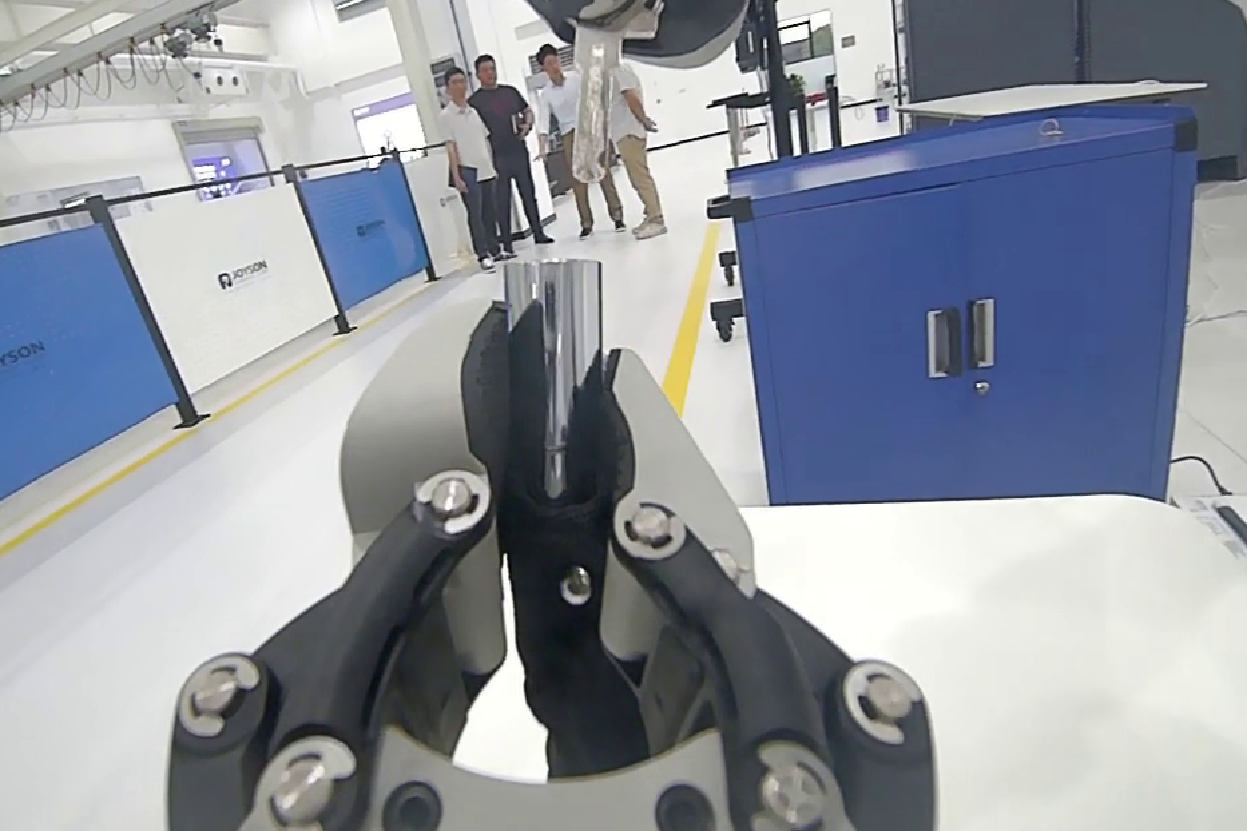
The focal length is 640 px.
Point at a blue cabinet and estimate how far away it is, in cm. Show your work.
Pixel: (958, 318)
Opposite edges: (745, 309), (1184, 300)
Size in the image = √((1184 − 745)² + (309 − 300)²) = 439 px
Physical size ≈ 62.9 cm
Depth = focal length × physical size ÷ size in the image = 640 × 62.9 ÷ 439 = 91.7 cm
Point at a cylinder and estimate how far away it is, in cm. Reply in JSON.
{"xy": [553, 345], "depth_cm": 11.8}
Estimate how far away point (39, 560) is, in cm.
222.9
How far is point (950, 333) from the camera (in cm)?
98.1
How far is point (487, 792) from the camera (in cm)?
6.1
